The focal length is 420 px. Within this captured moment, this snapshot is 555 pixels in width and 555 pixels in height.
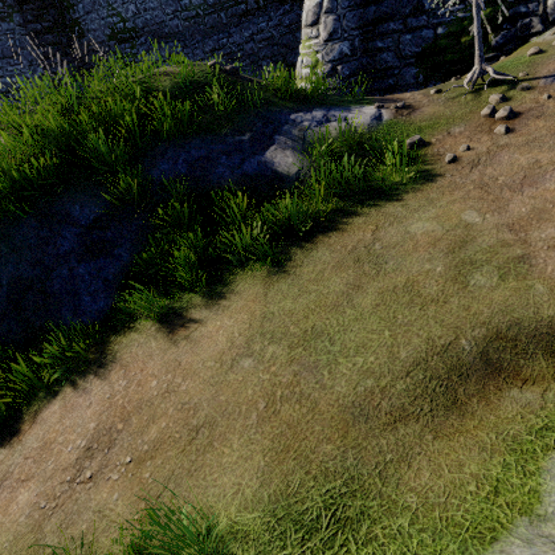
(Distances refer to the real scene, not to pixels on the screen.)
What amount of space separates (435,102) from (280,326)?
6.73 meters

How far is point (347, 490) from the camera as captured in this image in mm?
3825

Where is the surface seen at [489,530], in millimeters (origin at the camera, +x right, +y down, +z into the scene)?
(1569, 1875, 3106)

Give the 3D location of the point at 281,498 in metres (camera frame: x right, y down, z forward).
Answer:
(0.04, 2.07, 3.92)

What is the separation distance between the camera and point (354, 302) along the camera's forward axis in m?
5.64

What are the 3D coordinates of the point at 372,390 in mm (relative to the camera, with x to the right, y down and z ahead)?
(1018, 1205, 4500)

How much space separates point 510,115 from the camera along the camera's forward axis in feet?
26.2

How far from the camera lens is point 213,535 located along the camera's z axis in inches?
151

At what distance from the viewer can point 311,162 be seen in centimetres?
851

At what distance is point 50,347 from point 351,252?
4.88 meters

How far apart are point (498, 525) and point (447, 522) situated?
15.1 inches

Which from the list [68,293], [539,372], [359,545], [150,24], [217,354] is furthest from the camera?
[150,24]

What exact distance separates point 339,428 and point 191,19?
22.2 metres

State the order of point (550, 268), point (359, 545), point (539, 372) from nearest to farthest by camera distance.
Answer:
point (359, 545) → point (539, 372) → point (550, 268)

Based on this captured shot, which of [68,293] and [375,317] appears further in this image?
[68,293]

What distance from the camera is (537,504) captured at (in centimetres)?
310

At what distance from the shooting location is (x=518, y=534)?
2.95 m

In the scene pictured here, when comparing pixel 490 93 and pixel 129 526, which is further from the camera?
pixel 490 93

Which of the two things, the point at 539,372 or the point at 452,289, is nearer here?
the point at 539,372

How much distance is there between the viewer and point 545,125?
7.44 meters

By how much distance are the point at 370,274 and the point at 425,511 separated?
317 centimetres

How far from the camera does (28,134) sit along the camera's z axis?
8.14 meters

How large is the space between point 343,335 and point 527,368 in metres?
1.98
